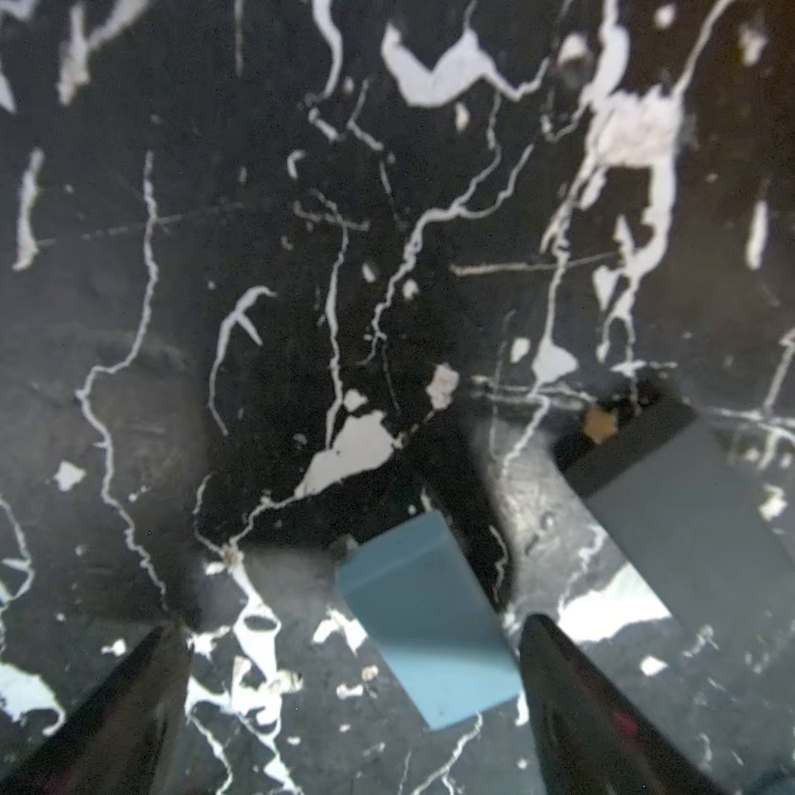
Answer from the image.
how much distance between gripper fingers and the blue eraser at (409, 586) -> From the fingertips, the distance to the blue eraser at (409, 586) comes to 0.019 meters.
